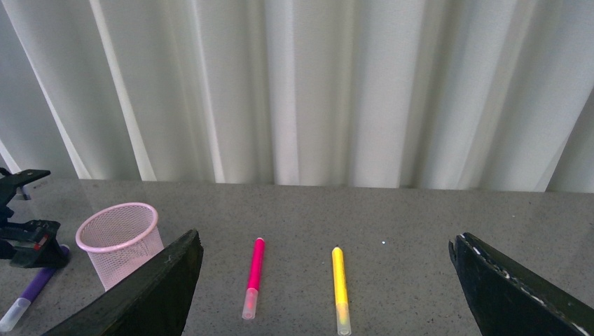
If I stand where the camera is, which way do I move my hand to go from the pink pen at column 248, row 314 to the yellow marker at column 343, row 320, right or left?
right
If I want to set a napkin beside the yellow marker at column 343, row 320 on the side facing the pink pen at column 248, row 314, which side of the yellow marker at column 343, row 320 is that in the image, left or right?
left
